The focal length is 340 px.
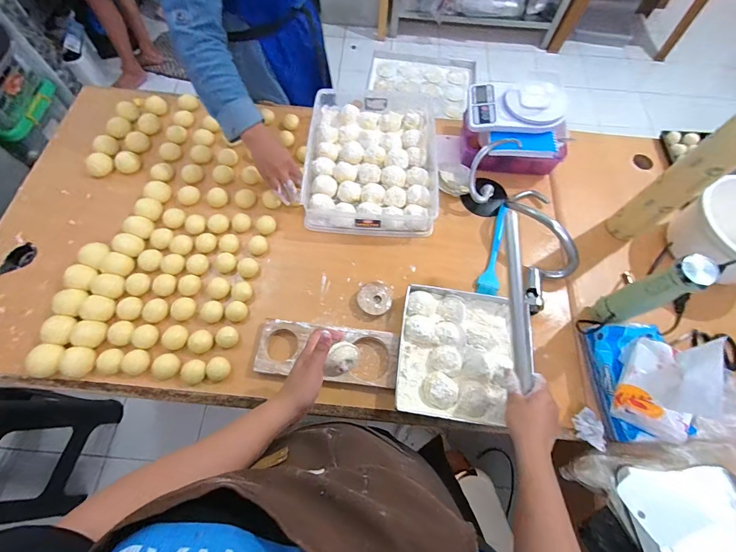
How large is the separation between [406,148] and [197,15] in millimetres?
467

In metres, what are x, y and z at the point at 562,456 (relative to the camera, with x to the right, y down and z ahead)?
(0.348, 0.323, 0.606)

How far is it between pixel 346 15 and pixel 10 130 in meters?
1.759

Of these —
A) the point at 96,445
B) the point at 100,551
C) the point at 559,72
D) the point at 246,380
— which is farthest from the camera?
the point at 559,72

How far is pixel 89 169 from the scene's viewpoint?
0.754 metres

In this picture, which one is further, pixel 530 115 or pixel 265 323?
pixel 530 115

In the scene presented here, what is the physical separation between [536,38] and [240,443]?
2.497 meters

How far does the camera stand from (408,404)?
1.877ft

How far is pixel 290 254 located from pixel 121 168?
1.486 feet

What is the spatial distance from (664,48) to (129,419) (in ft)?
10.431

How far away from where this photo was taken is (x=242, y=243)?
2.366ft

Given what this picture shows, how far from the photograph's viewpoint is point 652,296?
0.526 metres

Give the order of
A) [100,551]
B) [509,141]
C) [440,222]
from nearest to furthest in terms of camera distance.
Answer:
[100,551] → [509,141] → [440,222]

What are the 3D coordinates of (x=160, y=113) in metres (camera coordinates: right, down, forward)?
(-0.517, -0.406, 0.845)

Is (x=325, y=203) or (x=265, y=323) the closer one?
(x=265, y=323)

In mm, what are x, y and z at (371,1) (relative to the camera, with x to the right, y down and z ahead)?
(20, -1587, 1961)

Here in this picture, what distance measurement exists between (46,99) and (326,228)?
5.439 ft

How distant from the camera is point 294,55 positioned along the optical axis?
0.857m

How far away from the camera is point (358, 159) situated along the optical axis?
780 mm

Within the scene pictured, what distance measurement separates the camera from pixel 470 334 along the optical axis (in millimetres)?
620

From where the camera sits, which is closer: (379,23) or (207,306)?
(207,306)

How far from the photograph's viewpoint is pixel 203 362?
604 millimetres

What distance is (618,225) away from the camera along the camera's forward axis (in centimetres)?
72.5
